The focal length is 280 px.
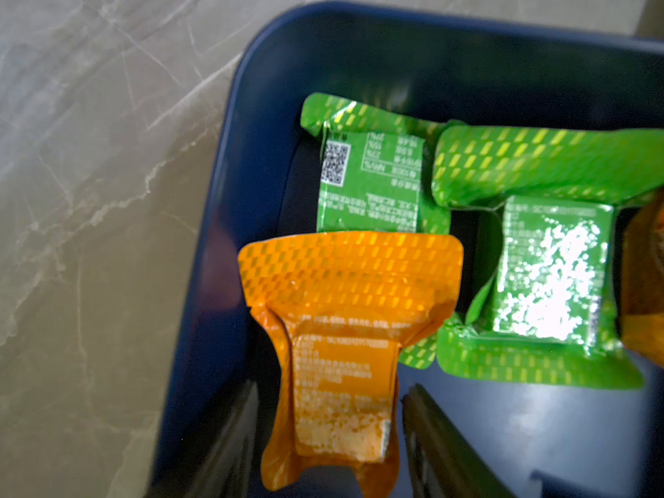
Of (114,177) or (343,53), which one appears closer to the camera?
(343,53)

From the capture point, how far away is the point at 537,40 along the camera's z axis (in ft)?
0.222

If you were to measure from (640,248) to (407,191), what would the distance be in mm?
80

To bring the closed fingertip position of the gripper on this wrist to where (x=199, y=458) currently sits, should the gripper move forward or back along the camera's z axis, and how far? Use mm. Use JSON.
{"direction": "back", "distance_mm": 34}

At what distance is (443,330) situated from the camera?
0.095 m

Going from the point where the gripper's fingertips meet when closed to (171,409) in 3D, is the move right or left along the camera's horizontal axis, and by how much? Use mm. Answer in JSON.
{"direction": "left", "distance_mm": 35}

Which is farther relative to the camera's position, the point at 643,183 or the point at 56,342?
the point at 56,342

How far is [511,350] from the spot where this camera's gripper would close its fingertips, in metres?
0.066

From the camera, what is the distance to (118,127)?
123mm

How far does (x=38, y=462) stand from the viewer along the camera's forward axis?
0.418ft

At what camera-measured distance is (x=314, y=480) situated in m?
0.115

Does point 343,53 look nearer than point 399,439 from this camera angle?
Yes

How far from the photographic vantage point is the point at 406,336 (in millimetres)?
86

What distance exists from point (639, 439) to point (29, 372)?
0.833 feet

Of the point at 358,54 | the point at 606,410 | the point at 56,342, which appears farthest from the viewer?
the point at 56,342

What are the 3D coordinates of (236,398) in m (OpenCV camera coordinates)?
(-0.029, 0.042, 0.084)

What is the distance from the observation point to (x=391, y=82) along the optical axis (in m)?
0.090

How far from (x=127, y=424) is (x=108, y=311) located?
48 mm

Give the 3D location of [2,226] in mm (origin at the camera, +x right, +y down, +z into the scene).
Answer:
(-159, -10, 129)

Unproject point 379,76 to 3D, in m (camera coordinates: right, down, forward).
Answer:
(0.015, -0.052, 0.088)

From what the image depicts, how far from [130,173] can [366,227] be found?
0.111 meters

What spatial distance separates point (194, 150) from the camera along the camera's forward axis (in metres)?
0.120

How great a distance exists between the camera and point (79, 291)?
4.94 inches

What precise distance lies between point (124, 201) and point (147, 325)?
54 mm

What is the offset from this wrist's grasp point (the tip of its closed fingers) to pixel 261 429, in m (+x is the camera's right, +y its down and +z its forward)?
(-0.025, 0.019, 0.015)

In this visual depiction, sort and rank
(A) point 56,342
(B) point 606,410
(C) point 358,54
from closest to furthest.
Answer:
(C) point 358,54, (B) point 606,410, (A) point 56,342

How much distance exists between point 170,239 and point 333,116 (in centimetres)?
8.6
